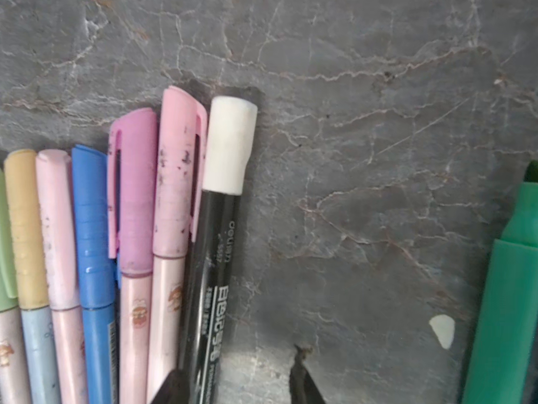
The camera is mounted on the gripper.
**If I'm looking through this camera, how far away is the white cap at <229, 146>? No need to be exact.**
11 centimetres

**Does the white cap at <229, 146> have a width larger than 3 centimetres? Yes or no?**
no

